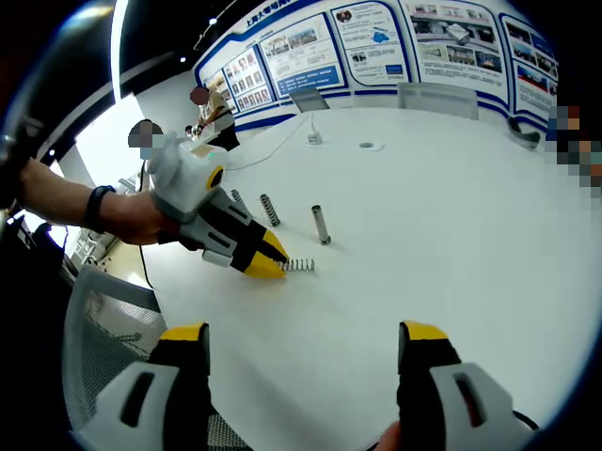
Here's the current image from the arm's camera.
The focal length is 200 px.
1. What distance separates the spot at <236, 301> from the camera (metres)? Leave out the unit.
0.24
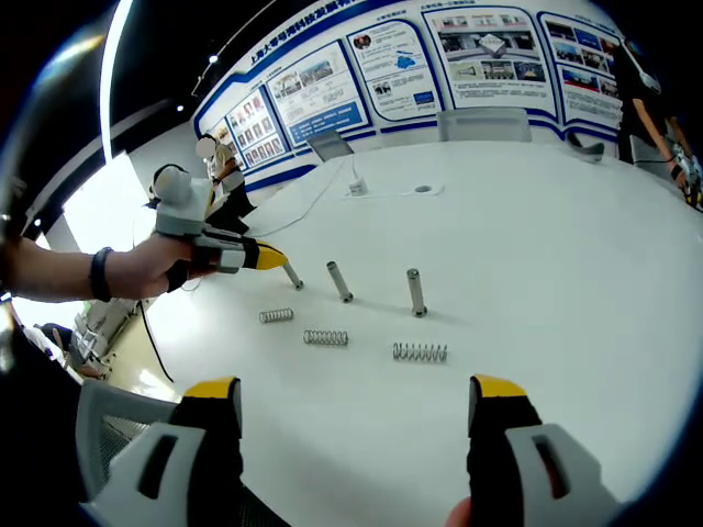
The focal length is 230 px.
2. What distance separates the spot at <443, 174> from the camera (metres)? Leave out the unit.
0.54
